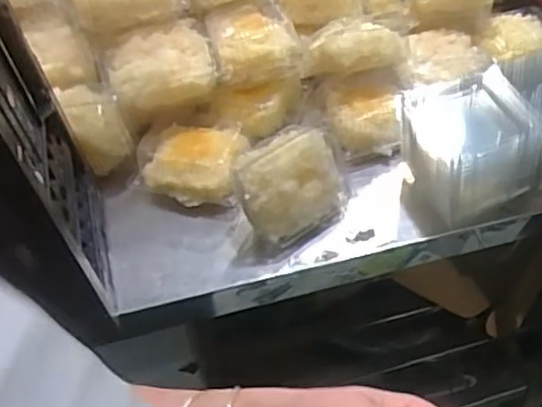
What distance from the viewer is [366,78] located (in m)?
0.824

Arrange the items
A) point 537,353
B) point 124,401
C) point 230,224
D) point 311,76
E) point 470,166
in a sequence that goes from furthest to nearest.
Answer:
point 537,353 → point 311,76 → point 230,224 → point 470,166 → point 124,401

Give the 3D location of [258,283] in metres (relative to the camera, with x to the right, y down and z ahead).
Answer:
(-0.010, 0.089, 0.714)

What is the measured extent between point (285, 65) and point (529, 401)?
971mm

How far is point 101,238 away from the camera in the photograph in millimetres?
749

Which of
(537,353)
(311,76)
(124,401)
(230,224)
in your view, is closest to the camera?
(124,401)

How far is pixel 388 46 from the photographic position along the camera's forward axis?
81.6 cm

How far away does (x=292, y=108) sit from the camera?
0.880 m

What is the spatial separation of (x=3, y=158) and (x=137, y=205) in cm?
30.2

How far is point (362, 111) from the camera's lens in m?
0.786

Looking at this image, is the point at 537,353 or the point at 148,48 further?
the point at 537,353

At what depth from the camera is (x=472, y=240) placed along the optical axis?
73.2 cm

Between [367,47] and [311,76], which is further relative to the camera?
[311,76]

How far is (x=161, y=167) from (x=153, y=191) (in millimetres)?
31

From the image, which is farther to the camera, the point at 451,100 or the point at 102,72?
the point at 102,72

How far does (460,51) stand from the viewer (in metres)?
0.878

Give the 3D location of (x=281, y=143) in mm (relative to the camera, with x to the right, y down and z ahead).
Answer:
(17, -62, 701)

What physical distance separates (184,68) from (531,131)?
40.0 cm

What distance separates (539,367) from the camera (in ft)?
3.978

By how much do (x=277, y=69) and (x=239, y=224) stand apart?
0.193m

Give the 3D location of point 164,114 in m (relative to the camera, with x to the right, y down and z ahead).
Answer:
(-0.116, -0.102, 0.824)

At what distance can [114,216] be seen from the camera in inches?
31.63

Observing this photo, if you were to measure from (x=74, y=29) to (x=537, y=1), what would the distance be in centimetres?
63.1
